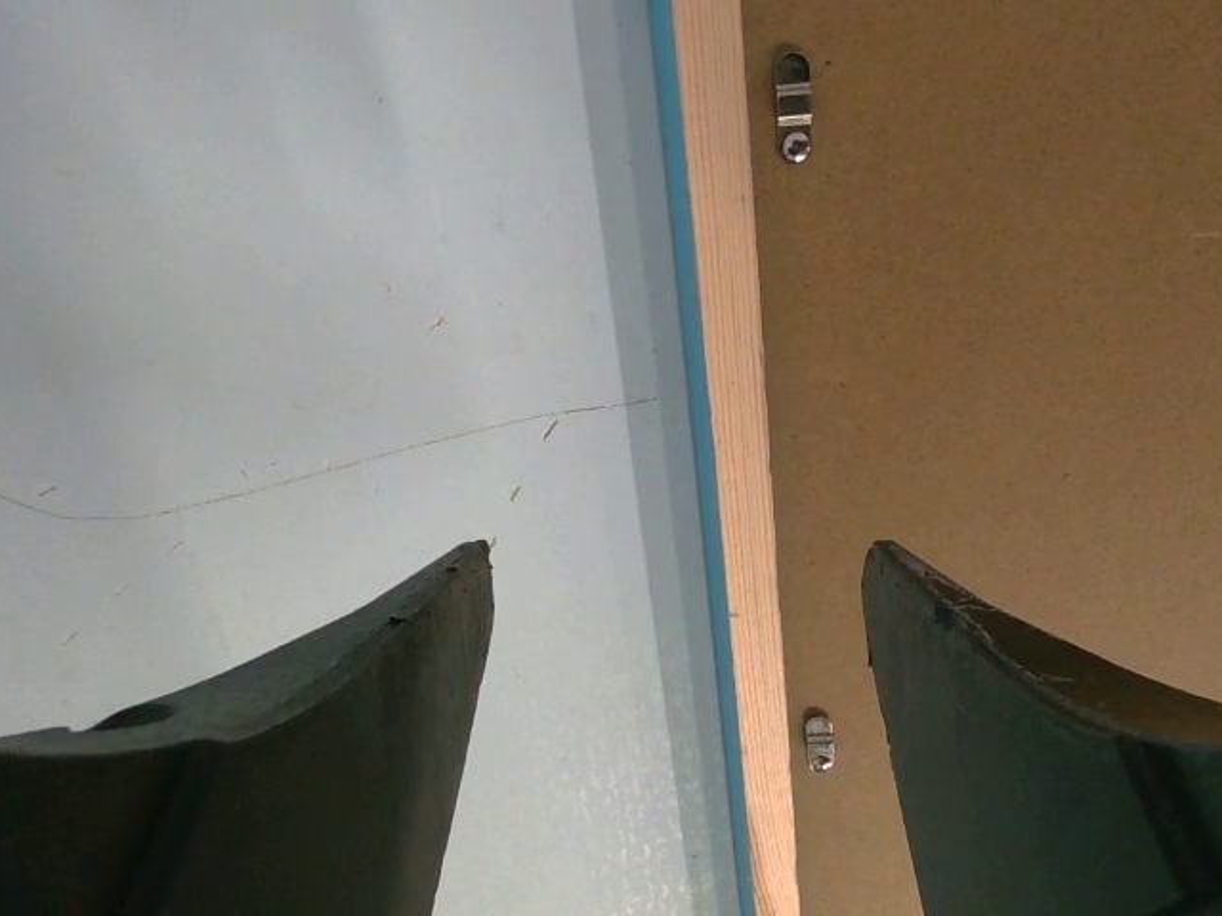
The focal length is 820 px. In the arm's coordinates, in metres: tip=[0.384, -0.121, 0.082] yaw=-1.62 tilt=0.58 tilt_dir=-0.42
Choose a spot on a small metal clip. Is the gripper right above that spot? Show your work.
Small metal clip: at (793, 71)
Going straight down, the gripper lands at: (615, 446)
Offset right in the picture ≈ 0.044 m
Offset up in the picture ≈ 0.089 m
Picture right, in the arm's axes = (cos(yaw), sin(yaw)) = (cos(-1.62), sin(-1.62)) = (-0.049, -0.999)
Picture up, in the arm's axes = (-sin(yaw), cos(yaw)) = (0.999, -0.049)
Move = offset right × picture right + offset up × picture up = 0.044 × (-0.049, -0.999) + 0.089 × (0.999, -0.049) = (0.087, -0.048) m
Target = tip + move = (0.384, -0.121) + (0.087, -0.048) = (0.471, -0.169) m
Length of the move = √(0.087² + (-0.048)²) = 0.099 m
Lined up (within 0.02 m)? 0.099 ≥ 0.02, so no
